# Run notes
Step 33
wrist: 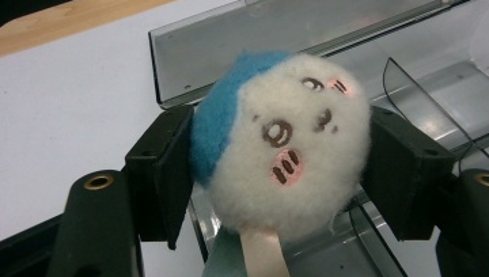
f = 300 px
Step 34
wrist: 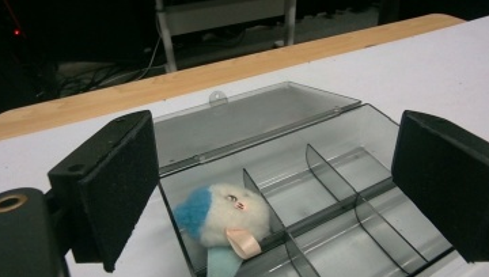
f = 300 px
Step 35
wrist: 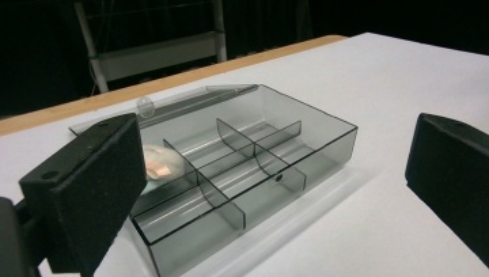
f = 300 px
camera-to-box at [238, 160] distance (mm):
259
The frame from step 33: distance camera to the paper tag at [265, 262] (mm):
76
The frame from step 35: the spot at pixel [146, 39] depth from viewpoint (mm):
2128
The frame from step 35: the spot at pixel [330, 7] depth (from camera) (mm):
1305
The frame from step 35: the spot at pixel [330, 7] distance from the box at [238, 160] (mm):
1271
